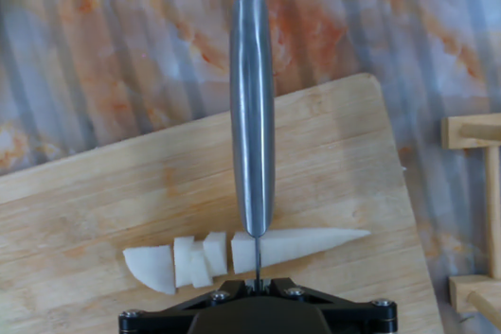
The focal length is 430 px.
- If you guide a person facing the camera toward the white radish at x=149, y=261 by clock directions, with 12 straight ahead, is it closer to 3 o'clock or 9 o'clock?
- 3 o'clock
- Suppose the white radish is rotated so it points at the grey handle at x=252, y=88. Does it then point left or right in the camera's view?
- right
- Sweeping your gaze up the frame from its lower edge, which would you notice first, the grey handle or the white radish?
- the white radish
